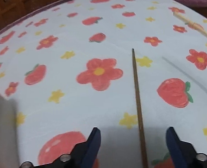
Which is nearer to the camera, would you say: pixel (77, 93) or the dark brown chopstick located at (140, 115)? dark brown chopstick located at (140, 115)
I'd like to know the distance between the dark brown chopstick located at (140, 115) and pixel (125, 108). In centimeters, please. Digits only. 2.0
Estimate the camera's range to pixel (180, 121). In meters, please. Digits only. 0.148
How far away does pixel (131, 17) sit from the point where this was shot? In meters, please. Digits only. 0.331
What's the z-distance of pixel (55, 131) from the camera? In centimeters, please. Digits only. 16.8
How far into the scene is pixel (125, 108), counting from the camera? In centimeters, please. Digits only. 17.3
